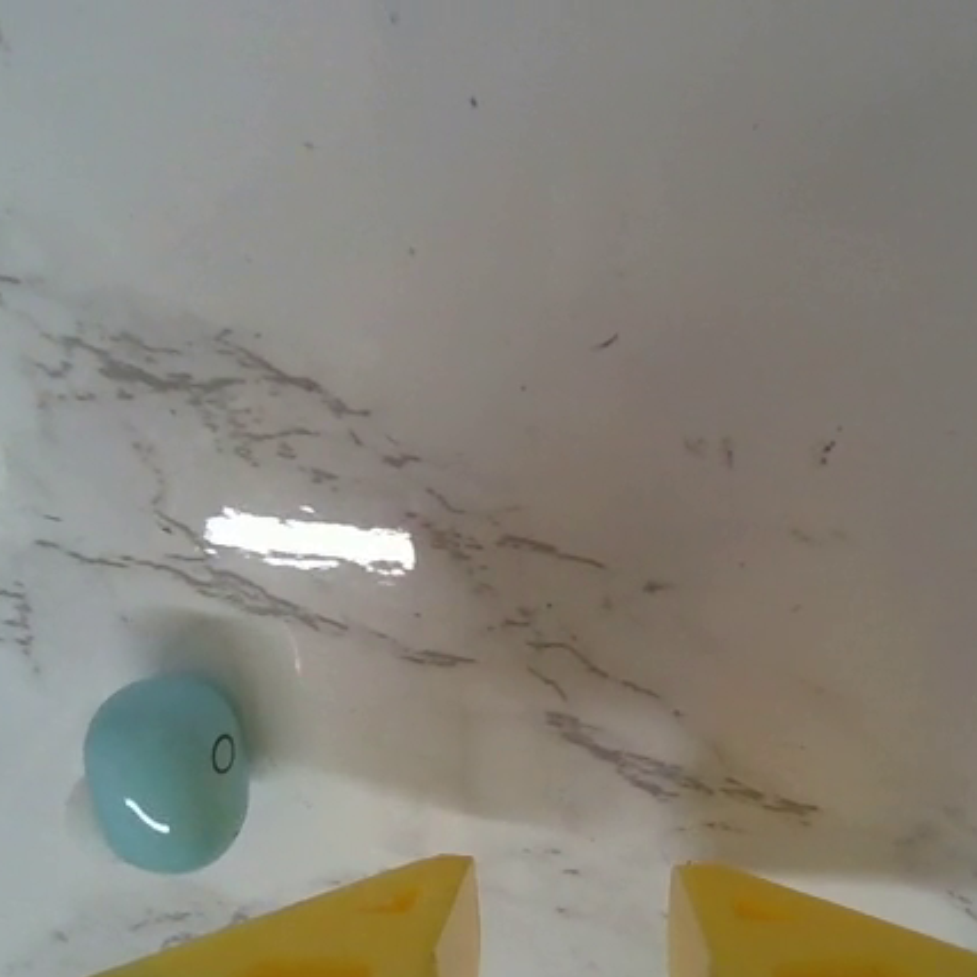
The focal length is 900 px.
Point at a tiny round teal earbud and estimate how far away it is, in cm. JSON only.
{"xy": [165, 756], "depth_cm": 9.0}
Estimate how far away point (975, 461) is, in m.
0.07
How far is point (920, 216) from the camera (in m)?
0.07
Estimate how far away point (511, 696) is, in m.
0.09
